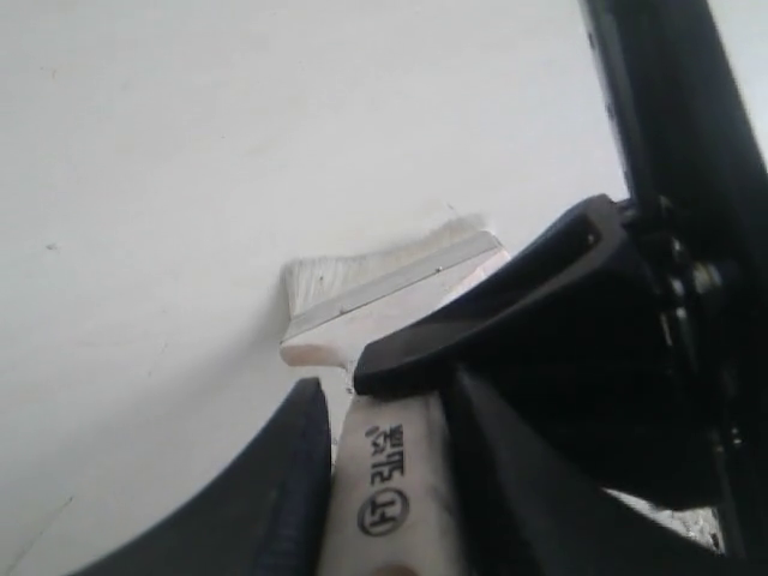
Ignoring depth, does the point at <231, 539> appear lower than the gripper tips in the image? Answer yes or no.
yes

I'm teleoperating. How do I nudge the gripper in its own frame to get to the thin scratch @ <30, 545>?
left by 0.142 m / down by 0.118 m / forward by 0.082 m

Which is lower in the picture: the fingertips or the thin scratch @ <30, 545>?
the thin scratch @ <30, 545>

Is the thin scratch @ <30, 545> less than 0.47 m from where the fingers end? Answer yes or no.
yes

